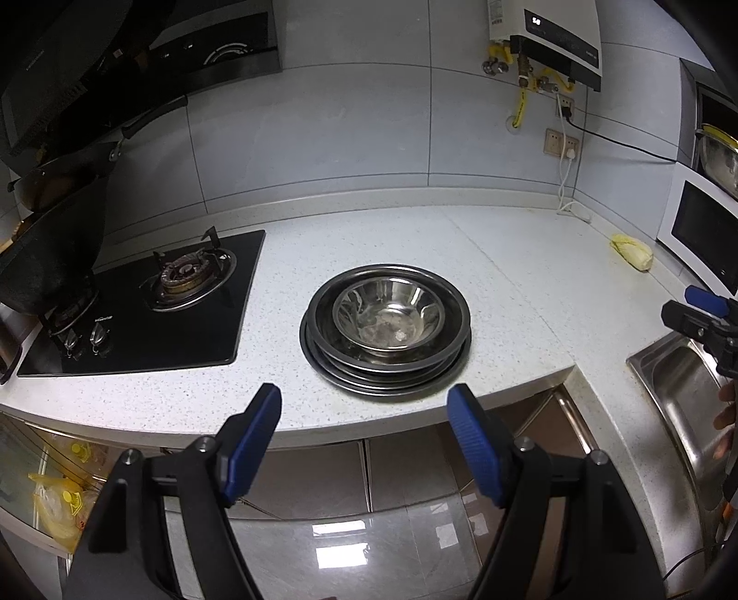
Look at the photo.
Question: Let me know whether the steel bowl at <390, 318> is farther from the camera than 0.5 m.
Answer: No.

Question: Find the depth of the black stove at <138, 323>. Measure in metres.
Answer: 0.380 m.

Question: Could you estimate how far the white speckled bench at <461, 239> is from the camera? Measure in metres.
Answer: 0.556 m.

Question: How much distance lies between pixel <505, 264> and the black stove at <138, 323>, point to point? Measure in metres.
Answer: 0.678 m.

